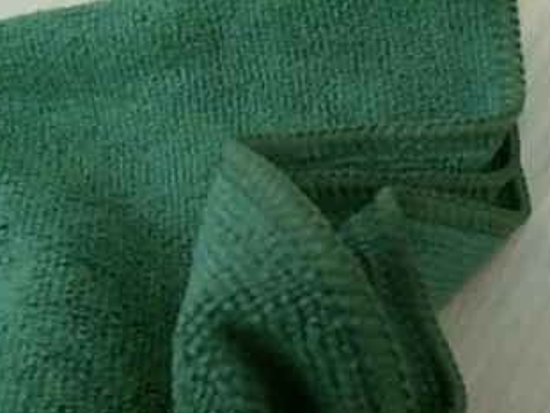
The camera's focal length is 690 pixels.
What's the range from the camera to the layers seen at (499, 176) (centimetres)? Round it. 15 cm
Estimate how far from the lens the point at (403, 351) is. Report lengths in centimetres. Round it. 11 cm
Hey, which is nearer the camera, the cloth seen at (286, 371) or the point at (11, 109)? The cloth seen at (286, 371)
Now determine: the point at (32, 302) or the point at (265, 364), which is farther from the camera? The point at (32, 302)
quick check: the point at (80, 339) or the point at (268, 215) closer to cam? The point at (268, 215)
